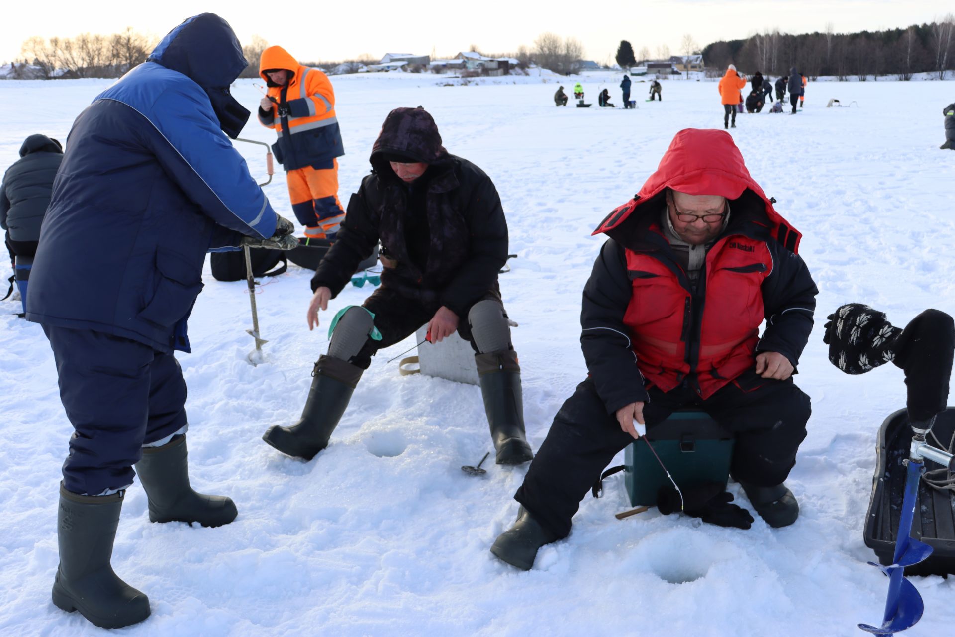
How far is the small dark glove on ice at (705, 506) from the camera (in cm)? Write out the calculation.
Opposite edges: (656, 498), (753, 518)
Physical span ≈ 31.3 cm
Apparent span = √((753 − 656)² + (518 − 498)²) = 99 px
Focal length ≈ 710 px
Depth = focal length × physical span / apparent span = 710 × 31.3 / 99 = 224.5 cm
